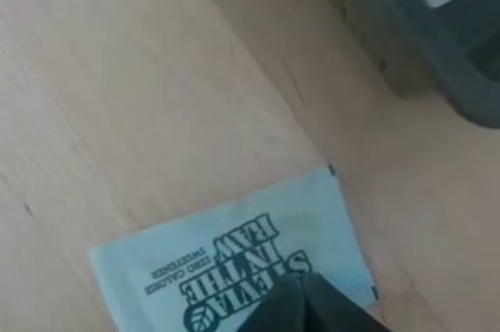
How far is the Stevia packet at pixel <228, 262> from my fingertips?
0.021 m.
